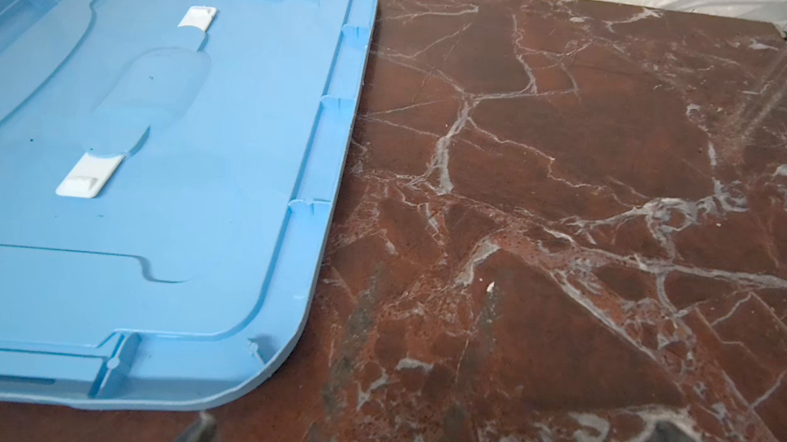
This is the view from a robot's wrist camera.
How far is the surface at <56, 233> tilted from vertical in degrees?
88°
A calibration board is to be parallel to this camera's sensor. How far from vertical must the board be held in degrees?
54°
